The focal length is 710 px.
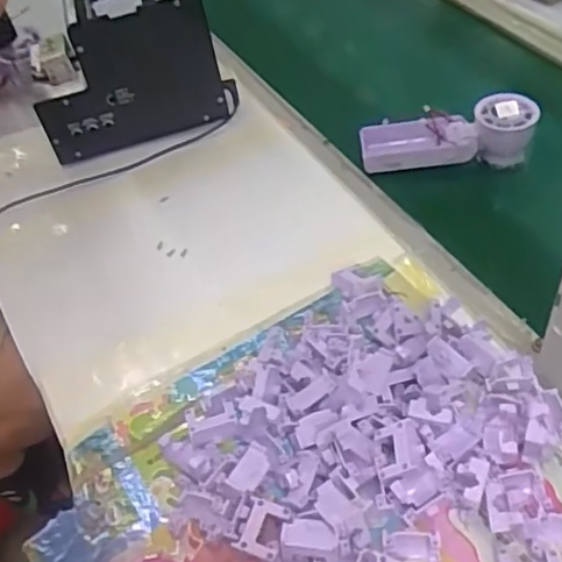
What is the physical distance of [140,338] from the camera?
582 mm

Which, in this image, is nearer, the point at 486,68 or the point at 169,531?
the point at 169,531

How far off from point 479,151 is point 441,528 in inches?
15.17

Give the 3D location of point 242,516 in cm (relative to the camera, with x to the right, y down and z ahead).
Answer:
(-2.4, 14.8, 45.1)

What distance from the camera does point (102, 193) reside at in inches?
28.34

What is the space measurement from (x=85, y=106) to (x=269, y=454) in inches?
16.49

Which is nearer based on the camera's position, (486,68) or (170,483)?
(170,483)

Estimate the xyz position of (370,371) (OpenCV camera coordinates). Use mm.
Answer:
(62, 63, 494)

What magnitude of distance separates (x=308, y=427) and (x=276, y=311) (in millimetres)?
126

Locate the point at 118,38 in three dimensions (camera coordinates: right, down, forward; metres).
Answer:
(-0.156, -0.232, 0.680)

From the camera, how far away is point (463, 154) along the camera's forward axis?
27.13 inches

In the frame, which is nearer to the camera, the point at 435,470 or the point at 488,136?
the point at 435,470

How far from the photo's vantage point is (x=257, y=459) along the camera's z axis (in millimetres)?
469

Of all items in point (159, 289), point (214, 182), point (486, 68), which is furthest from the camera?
point (486, 68)

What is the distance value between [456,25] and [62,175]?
652 millimetres

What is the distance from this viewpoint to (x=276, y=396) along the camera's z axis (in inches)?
20.06

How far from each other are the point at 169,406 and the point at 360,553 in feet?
0.579

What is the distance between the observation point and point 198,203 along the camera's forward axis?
2.228 ft

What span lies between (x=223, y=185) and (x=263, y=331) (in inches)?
7.79

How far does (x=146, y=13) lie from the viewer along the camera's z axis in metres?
0.672

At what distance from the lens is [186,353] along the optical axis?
0.555 metres

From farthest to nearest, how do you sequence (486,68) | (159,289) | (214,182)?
(486,68) → (214,182) → (159,289)

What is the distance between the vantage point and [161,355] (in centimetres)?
56.1
